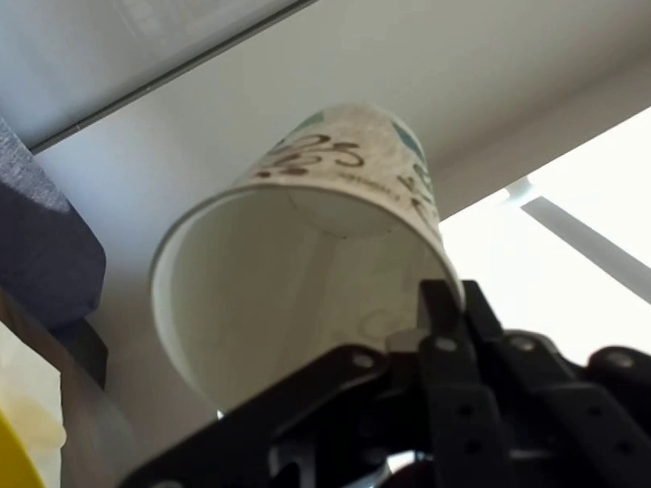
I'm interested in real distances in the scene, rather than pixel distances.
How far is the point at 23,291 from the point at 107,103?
54.9 centimetres

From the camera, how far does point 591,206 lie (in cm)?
160.0

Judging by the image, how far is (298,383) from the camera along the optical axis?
0.111 m

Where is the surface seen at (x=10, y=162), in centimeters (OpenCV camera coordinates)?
(-65.7, -17.0, 125.7)

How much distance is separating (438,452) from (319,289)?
0.400 ft

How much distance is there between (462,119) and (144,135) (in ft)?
3.086

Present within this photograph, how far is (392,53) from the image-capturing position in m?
1.678

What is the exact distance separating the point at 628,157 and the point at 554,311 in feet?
1.894

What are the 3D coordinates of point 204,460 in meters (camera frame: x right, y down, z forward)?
(-0.019, 0.033, 0.091)

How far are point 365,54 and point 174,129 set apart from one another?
1.865 feet

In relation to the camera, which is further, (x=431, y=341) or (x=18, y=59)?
(x=18, y=59)

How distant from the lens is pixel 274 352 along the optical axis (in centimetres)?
18.5

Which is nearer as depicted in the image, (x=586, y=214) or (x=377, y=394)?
(x=377, y=394)

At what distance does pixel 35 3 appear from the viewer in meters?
1.400

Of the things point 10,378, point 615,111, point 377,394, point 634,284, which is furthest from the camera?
point 615,111

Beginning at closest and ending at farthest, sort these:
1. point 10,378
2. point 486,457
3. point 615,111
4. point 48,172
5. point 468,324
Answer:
point 486,457 → point 468,324 → point 10,378 → point 48,172 → point 615,111

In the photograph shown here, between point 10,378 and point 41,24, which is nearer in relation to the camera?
point 10,378

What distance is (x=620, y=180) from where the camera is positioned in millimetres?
1625

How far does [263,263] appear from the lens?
20.0cm

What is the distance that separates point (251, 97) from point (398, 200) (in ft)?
5.131

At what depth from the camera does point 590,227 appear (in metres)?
1.548

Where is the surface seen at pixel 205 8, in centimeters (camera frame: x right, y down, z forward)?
(-30.5, -59.9, 152.1)

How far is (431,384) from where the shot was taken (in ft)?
0.343
